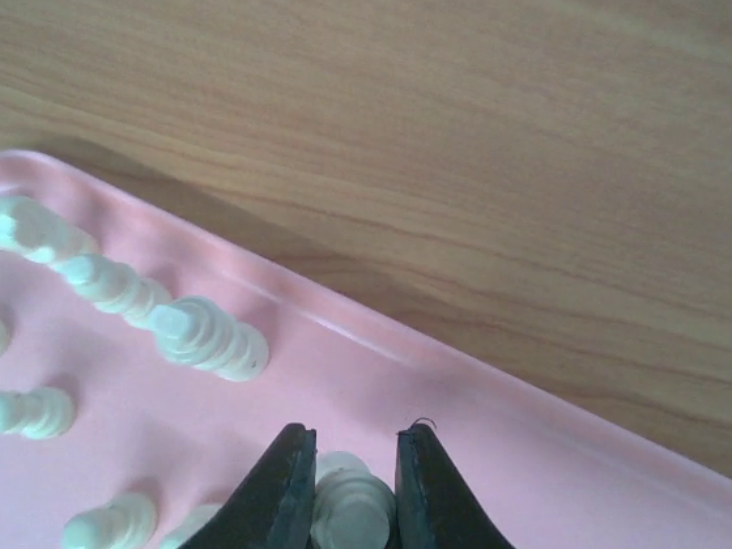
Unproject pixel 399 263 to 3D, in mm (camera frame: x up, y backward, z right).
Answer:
(4, -168, 11)

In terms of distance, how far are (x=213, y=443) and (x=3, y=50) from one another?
18.1 cm

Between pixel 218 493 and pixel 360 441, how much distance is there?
0.044 metres

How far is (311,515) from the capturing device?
67 millimetres

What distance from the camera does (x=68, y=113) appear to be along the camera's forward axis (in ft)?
0.630

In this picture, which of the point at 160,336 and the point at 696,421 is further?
the point at 696,421

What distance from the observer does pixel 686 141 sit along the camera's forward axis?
0.174m

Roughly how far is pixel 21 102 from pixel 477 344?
0.637 feet

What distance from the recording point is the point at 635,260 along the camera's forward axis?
0.164 m

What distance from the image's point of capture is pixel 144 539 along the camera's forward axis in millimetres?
145

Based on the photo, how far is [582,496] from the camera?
14.3 centimetres

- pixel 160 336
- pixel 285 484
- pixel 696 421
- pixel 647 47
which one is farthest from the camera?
pixel 647 47

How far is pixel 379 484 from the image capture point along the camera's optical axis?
83 millimetres

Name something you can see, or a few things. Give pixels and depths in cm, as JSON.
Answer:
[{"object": "slip could topple neighbours", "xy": [111, 526], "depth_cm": 13.0}]

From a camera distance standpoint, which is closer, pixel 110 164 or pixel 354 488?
pixel 354 488

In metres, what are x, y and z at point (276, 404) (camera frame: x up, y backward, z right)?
(-0.039, -0.155, -0.027)

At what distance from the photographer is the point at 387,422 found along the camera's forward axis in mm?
152

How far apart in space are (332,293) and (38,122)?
5.43 inches
